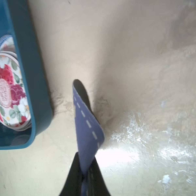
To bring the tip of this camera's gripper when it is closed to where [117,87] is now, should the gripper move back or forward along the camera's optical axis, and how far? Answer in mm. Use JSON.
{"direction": "forward", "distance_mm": 110}

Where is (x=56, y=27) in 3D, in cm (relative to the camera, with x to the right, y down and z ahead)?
(-8.9, -14.2, 22.5)

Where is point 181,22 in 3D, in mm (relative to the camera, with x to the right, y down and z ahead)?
(114, -99, 168)

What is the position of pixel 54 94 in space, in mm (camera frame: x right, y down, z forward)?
(-103, -8, 246)

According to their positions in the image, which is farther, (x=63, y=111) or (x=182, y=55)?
(x=63, y=111)

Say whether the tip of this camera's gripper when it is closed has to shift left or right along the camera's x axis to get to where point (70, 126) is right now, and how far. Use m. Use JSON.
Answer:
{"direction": "left", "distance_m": 0.051}

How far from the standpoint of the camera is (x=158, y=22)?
17.6 cm

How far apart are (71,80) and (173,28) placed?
182mm

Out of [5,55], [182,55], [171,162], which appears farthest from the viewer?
[5,55]

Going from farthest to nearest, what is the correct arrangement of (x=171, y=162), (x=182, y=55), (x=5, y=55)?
(x=5, y=55), (x=171, y=162), (x=182, y=55)

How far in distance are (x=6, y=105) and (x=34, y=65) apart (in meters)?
0.149

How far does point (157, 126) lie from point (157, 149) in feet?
0.122

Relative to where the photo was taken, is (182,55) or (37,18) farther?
(37,18)

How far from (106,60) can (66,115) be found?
0.138m

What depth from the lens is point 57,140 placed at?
263mm

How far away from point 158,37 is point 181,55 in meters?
0.040

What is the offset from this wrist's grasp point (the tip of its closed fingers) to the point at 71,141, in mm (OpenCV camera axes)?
(-51, 44, 155)

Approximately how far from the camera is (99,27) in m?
0.202

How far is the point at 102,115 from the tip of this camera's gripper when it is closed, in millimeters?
127

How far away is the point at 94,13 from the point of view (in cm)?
20.1

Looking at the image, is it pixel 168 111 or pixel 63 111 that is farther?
pixel 63 111

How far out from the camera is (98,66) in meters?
0.210

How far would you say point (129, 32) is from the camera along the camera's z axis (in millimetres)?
189

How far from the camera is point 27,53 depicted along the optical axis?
18.8cm

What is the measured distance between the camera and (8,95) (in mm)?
247

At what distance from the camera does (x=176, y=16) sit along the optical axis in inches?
6.64

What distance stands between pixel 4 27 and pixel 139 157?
434 mm
